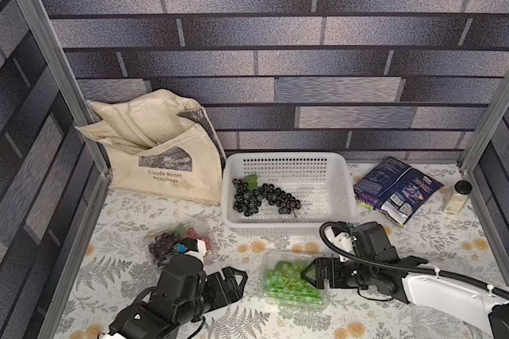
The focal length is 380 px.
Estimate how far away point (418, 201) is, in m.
1.098
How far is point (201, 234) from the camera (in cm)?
106.1
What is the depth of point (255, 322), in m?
0.905
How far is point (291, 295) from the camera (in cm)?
89.5
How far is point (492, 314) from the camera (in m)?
0.478
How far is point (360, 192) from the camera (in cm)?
112.2
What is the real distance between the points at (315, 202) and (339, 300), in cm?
30.9
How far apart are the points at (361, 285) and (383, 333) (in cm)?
18.6
